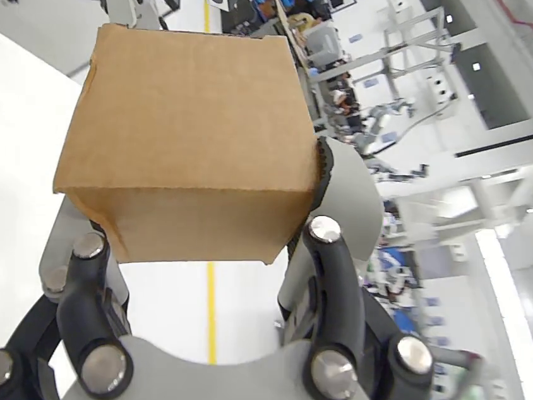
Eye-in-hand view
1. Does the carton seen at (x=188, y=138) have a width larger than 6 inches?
no
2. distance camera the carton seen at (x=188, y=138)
0.096 metres
